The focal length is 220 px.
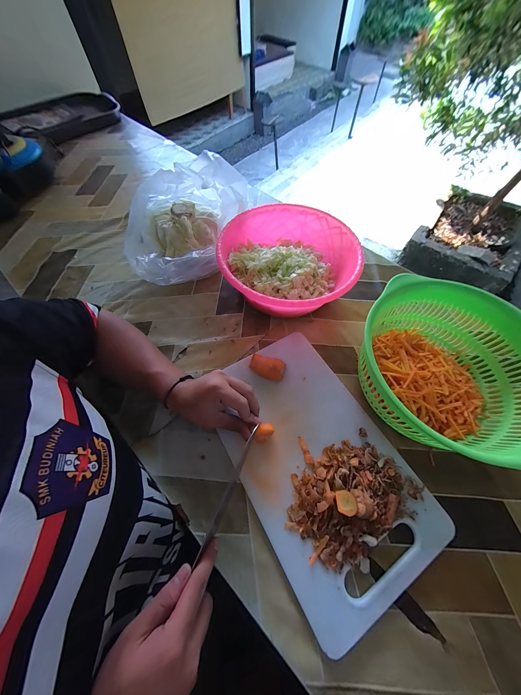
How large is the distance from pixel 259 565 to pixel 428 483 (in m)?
0.238

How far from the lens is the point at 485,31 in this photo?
2.754ft

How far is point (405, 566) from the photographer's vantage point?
0.252 m

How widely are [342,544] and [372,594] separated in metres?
0.052

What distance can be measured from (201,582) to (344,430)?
231mm

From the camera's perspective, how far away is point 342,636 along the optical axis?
0.223 metres

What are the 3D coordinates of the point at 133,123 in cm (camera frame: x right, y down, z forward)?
(-42.0, -74.3, 74.0)

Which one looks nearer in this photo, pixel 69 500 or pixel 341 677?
pixel 69 500

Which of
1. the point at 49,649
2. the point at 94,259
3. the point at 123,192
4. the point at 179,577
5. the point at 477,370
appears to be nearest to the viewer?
the point at 49,649

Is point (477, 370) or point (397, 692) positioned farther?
point (477, 370)

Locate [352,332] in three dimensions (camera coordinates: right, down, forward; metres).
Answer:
(0.164, -0.027, 0.399)

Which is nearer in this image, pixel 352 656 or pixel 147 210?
pixel 352 656

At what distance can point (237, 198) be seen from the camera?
1.389 feet

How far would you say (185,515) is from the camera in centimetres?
27.2

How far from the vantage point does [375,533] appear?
25.6 centimetres

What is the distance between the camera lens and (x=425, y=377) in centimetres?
31.4

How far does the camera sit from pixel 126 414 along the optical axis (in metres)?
0.321

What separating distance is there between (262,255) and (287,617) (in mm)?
474

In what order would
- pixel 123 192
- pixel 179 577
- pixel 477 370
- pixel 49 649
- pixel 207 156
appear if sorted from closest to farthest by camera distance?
pixel 49 649 → pixel 179 577 → pixel 477 370 → pixel 207 156 → pixel 123 192

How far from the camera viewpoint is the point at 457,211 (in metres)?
1.806

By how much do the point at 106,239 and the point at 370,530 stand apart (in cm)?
68.8

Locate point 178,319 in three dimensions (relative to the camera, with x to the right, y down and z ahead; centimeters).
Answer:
(-14.9, -5.0, 40.3)

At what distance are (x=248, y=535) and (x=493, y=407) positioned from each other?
357mm
